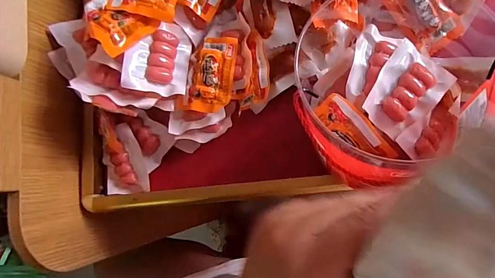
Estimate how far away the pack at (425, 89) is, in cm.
34.3
